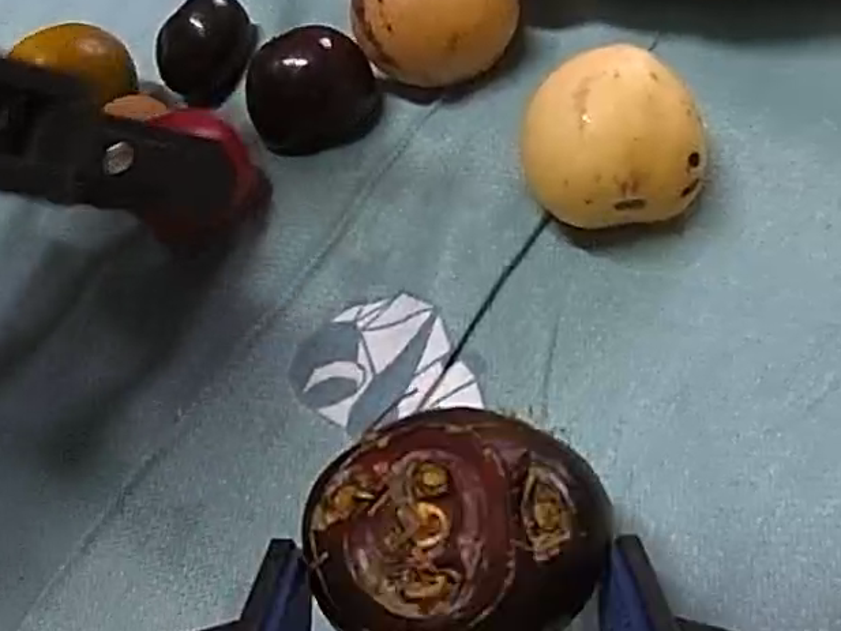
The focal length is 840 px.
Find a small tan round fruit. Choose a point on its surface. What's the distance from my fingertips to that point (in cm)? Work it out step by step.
Where the fingertips would meet: at (468, 582), depth ≈ 12.9 cm
Small tan round fruit: at (611, 145), depth ≈ 15.1 cm
Forward = object depth − fingertip depth = 15.1 − 12.9 = 2.2 cm
Right of the fingertips ≈ 2.7 cm
Down from the fingertips ≈ -7.5 cm
Total distance = √(forward² + right² + down²) = √(2.2² + 2.7² + (-7.5)²) = 8.3 cm
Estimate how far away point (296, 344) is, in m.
0.178
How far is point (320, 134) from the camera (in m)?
0.201
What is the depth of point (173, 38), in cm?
21.5
